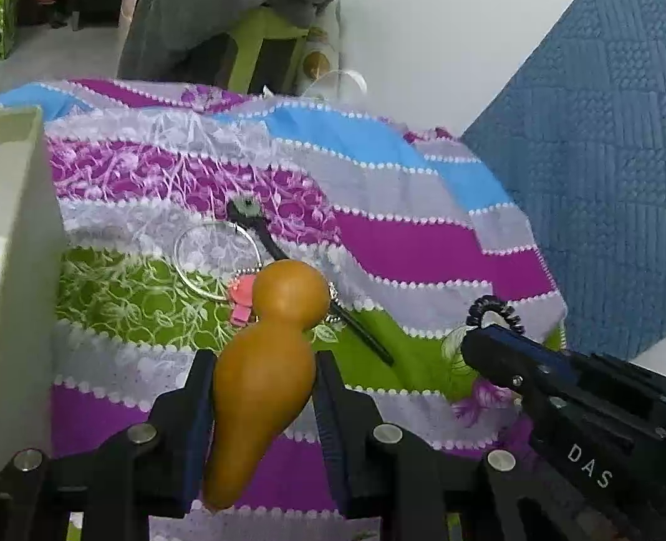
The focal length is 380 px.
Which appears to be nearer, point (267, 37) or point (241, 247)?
point (241, 247)

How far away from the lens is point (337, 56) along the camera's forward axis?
793mm

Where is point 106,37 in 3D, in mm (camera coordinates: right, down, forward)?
(-817, -895, 1069)

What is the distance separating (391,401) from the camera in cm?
26.1

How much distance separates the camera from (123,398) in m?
0.18

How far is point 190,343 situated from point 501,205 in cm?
37.4

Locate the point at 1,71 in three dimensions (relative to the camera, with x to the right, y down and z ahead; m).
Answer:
(-1.048, -0.666, 0.772)

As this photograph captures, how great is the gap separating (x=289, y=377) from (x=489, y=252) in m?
0.36

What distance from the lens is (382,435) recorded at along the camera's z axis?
8.2cm

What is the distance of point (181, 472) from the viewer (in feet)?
0.22

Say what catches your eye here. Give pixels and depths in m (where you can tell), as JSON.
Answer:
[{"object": "white cardboard box", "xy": [24, 227], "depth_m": 0.115}, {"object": "blue quilted cover", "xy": [647, 141]}, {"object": "silver bangle", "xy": [209, 257]}, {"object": "orange gourd-shaped ornament", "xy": [270, 361], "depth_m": 0.104}]

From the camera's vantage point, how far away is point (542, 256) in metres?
0.40

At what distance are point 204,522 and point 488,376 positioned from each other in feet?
0.53

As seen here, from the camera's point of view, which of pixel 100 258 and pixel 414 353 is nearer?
pixel 100 258

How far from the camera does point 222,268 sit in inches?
10.22

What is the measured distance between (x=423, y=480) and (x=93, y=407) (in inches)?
7.14

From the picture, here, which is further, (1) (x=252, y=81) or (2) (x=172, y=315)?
(1) (x=252, y=81)

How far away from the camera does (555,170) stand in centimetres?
37.8
